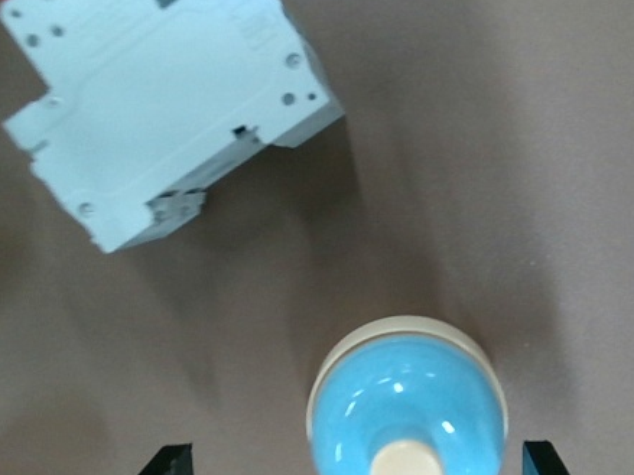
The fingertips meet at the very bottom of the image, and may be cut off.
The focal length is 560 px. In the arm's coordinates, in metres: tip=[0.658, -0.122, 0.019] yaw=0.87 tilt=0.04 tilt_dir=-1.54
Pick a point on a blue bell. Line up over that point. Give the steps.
Blue bell: pixel (406, 442)
Where the gripper would land: (357, 452)
Error right in the picture ≈ 0.014 m
Error up in the picture ≈ 0.010 m
Picture right, in the arm's axes = (cos(yaw), sin(yaw)) = (cos(0.87), sin(0.87)) = (0.645, 0.764)
Picture up, in the arm's axes = (-sin(yaw), cos(yaw)) = (-0.764, 0.645)
Move = error right × picture right + error up × picture up = 0.014 × (0.645, 0.764) + 0.010 × (-0.764, 0.645) = (0.001, 0.017) m
Target = tip + move = (0.658, -0.122) + (0.001, 0.017) = (0.659, -0.105) m
Distance to move = √(0.001² + 0.017²) = 0.017 m
Lined up before moving (within 0.02 m)? 0.017 < 0.02, so yes
